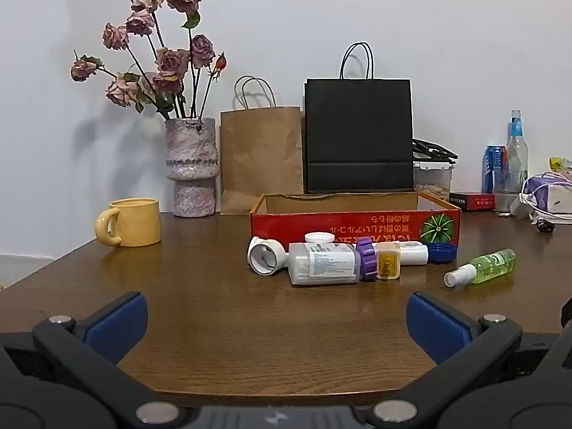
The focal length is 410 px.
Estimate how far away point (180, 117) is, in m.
0.975
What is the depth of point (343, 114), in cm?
93.1
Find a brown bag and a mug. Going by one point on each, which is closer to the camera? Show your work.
Brown bag: pixel (260, 141), depth ≈ 99.4 cm
Mug: pixel (133, 220), depth ≈ 68.6 cm
Depths: 68.6 < 99.4
Closer: mug
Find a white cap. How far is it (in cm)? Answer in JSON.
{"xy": [466, 274], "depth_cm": 44.6}
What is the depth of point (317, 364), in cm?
31.1
